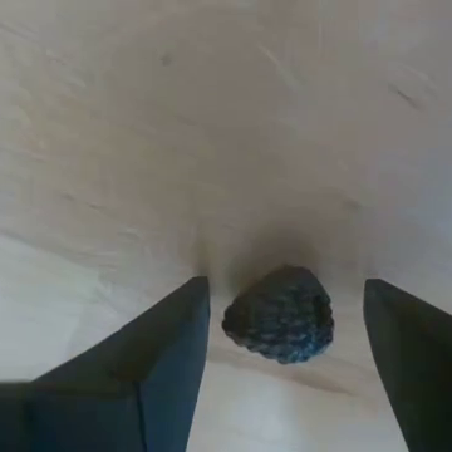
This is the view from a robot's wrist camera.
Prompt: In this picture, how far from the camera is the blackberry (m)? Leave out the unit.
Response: 0.101

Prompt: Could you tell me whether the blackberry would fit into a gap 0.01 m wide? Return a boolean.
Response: false

